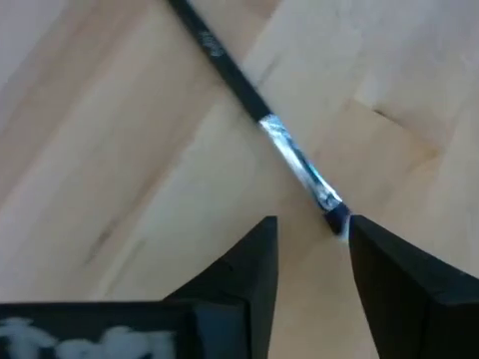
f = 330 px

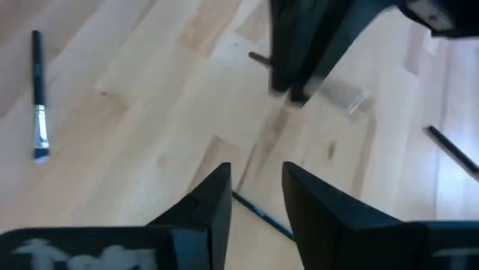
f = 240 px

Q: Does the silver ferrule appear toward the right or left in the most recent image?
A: left
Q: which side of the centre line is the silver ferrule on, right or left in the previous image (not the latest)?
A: right
